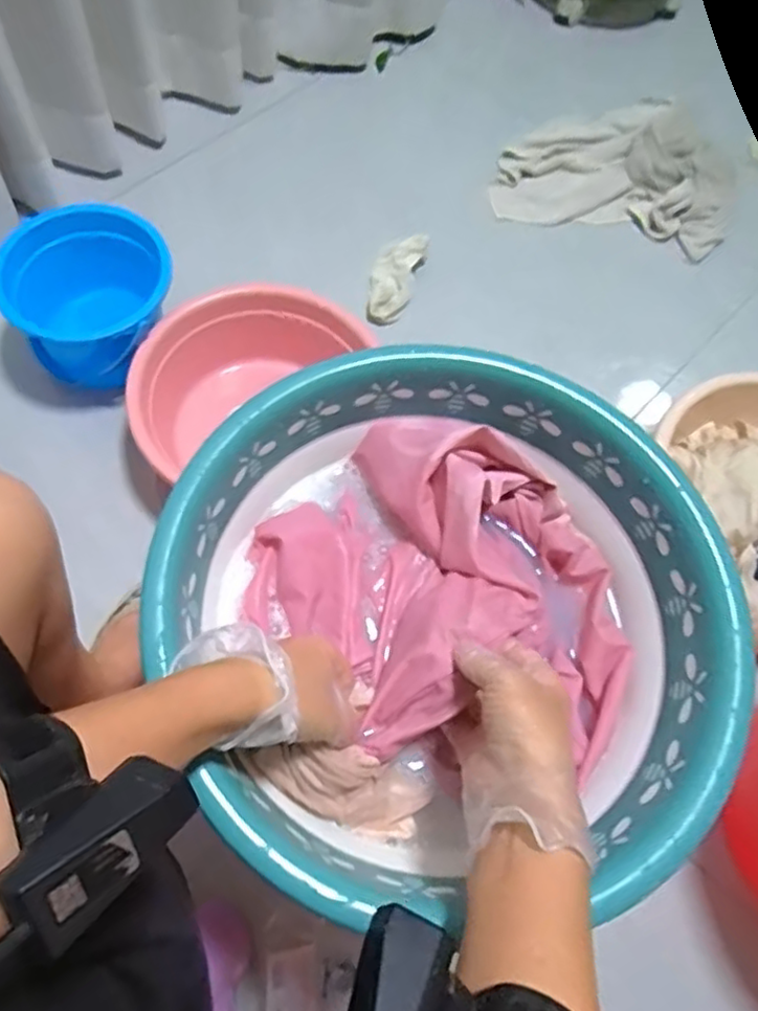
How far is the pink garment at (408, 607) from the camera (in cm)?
48.5
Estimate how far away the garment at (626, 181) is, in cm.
111.9
